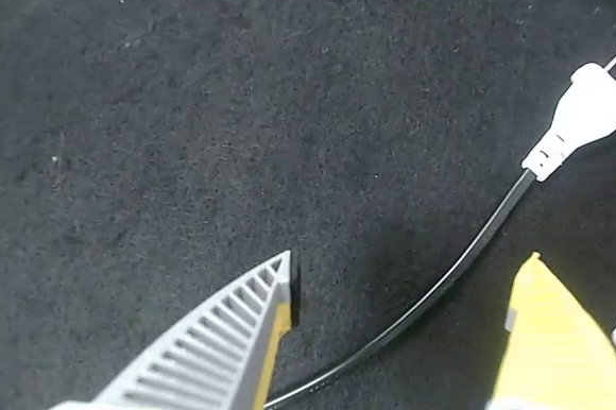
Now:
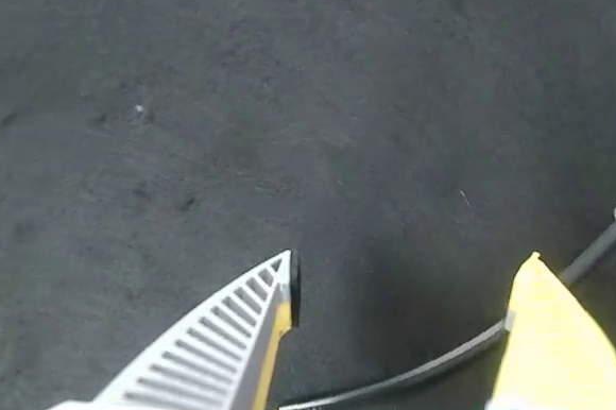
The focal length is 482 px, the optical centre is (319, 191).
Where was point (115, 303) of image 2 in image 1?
[66, 349]
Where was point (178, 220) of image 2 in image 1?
[114, 258]
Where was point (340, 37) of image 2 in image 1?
[240, 56]
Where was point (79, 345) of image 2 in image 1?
[39, 395]
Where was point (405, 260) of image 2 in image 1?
[337, 256]
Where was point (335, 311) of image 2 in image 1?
hidden
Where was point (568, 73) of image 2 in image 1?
[461, 50]
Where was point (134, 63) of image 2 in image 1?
[49, 116]
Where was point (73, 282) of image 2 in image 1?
[24, 335]
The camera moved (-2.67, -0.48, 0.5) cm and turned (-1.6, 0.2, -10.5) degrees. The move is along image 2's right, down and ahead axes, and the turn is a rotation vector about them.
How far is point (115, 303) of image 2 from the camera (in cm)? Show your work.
In image 1: (66, 349)
Lens distortion: small
Without the rotation = (66, 349) rotated by (1.6, -0.2, 10.5) degrees = (43, 286)
Disparity in x = 43 − 115 = -72 px
Pixels from centre = 43 − 319 = -276 px
Depth = (focal length × move right − pixels from centre × move ahead) ÷ disparity = (482 × (-2.67) − (-276) × 0.5) ÷ (-72) = (-1286.94 − (-138)) ÷ (-72) = -1148.94 ÷ (-72) = 16.0 cm
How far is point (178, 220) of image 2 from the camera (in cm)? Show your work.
In image 1: (114, 258)
Lens distortion: small
Without the rotation = (114, 258) rotated by (1.6, -0.2, 10.5) degrees = (105, 206)
Disparity in x = 105 − 178 = -73 px
Pixels from centre = 105 − 319 = -214 px
Depth = (focal length × move right − pixels from centre × move ahead) ÷ disparity = (482 × (-2.67) − (-214) × 0.5) ÷ (-73) = (-1286.94 − (-107)) ÷ (-73) = -1179.94 ÷ (-73) = 16.2 cm
